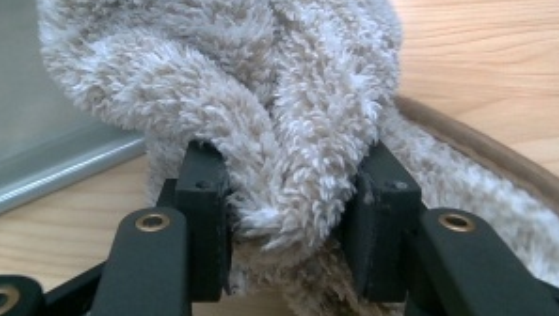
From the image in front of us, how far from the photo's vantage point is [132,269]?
58 mm

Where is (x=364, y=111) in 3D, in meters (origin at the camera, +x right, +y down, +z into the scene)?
(0.017, -0.009, 0.083)

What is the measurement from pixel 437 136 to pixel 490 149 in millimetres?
14

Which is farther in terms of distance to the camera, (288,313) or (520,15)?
(520,15)

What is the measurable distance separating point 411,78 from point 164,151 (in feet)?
0.45

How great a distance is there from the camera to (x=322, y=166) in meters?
0.08

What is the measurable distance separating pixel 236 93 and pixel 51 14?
43 millimetres

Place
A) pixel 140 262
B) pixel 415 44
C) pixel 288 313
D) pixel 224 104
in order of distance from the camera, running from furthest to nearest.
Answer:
pixel 415 44, pixel 288 313, pixel 224 104, pixel 140 262

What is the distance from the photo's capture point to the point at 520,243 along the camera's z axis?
9.8cm

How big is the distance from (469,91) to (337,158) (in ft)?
0.44

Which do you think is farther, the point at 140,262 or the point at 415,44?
the point at 415,44

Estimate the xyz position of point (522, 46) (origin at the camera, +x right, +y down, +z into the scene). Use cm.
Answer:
(11.6, -5.4, 20.2)

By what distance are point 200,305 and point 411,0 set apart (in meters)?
0.19

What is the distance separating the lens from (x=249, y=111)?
83mm

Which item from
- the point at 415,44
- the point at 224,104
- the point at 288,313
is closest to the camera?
the point at 224,104

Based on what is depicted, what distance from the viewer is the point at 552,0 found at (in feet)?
0.72

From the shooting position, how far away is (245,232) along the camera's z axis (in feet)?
0.27

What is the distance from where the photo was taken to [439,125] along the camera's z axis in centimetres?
13.1

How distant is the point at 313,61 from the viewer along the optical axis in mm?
84

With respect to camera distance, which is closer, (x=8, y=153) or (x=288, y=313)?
(x=288, y=313)

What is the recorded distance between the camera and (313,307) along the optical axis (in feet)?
0.31

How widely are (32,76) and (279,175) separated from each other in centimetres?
18.1

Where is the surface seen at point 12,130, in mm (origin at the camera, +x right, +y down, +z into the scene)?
(-125, -13, 181)
